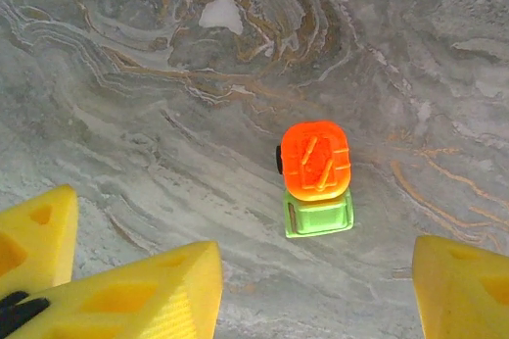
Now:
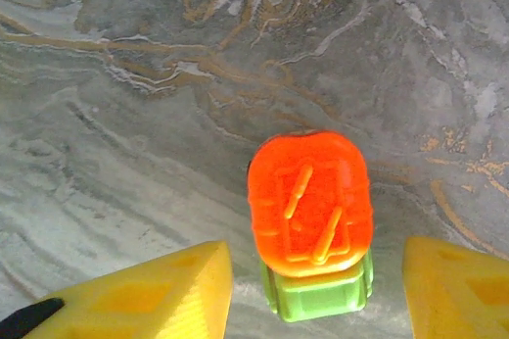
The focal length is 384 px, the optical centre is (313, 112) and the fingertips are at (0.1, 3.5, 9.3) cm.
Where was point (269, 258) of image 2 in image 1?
[292, 188]
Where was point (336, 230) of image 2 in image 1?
[330, 172]
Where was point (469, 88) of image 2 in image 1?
[414, 103]
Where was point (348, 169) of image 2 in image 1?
[337, 139]
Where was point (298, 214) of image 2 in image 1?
[309, 162]
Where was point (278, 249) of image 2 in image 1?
[297, 182]
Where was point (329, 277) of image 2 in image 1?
[325, 202]
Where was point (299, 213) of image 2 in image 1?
[309, 161]
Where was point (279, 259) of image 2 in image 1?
[298, 187]
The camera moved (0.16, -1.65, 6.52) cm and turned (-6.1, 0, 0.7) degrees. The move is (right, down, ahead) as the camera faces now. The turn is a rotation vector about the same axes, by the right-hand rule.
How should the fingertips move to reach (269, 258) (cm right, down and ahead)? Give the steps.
Same point in image 1: (292, 188)
Lens distortion: small
With the camera's turn undone = (292, 188) rotated by (6.1, 0, -0.7) degrees = (293, 146)
Shift in y = 146 - 258 = -112 px
Pixels from centre = 146 - 112 = 34 px
Depth = (focal length × move down - pixels from centre × move ahead) / shift = (384 × (-1.65) - 34 × 6.52) / (-112) = (-633.6 - 221.68) / (-112) = -855.28 / (-112) = 7.6 cm
Right of the camera = (x - centre x) × depth / focal length = (269 - 313) × 7.6 / 384 = -0.9 cm
Down from the camera = (y - centre y) × depth / focal length = (258 - 112) × 7.6 / 384 = 2.9 cm
Offset = (right, down, depth) - fingertips = (-0.9, 2.9, 7.6) - (0.1, 3.5, 9.3) = (-1.0, -0.6, -1.7) cm
Between the fingers? maybe
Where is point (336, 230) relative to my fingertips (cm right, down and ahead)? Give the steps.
Same point in image 1: (330, 172)
Lens distortion: small
With the camera's turn undone = (330, 172) rotated by (6.1, 0, -0.7) degrees = (330, 130)
Shift in y = 130 - 230 = -100 px
Pixels from centre = 130 - 112 = 18 px
Depth = (focal length × move down - pixels from centre × move ahead) / shift = (384 × (-1.65) - 18 × 6.52) / (-100) = (-633.6 - 117.36) / (-100) = -750.96 / (-100) = 7.5 cm
Right of the camera = (x - centre x) × depth / focal length = (336 - 313) × 7.5 / 384 = 0.4 cm
Down from the camera = (y - centre y) × depth / focal length = (230 - 112) × 7.5 / 384 = 2.3 cm
Offset = (right, down, depth) - fingertips = (0.4, 2.3, 7.5) - (0.1, 3.5, 9.3) = (0.3, -1.2, -1.8) cm
Between the fingers? no
